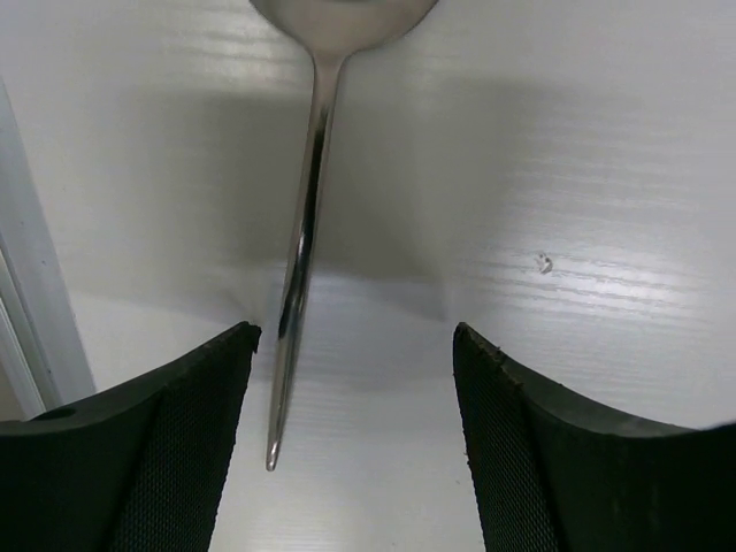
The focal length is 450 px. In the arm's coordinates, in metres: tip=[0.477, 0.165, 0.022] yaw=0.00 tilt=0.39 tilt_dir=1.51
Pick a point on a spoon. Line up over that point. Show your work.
Spoon: at (334, 29)
Spot straight below the gripper: (349, 322)
Offset right in the image: about -0.002 m
Offset up in the image: about 0.088 m
Image right, in the arm's axes = (cos(yaw), sin(yaw)) = (cos(0.00), sin(0.00)) = (1.000, 0.000)
Image up, in the arm's axes = (-sin(yaw), cos(yaw)) = (0.000, 1.000)
Move = offset right * image right + offset up * image up = -0.002 * (1.000, 0.000) + 0.088 * (0.000, 1.000) = (-0.002, 0.088) m
Target = tip + move = (0.477, 0.165) + (-0.002, 0.088) = (0.475, 0.253) m
Length of the move = sqrt((-0.002)^2 + 0.088^2) = 0.088 m
Already lined up (within 0.02 m)? 0.088 >= 0.02, so no
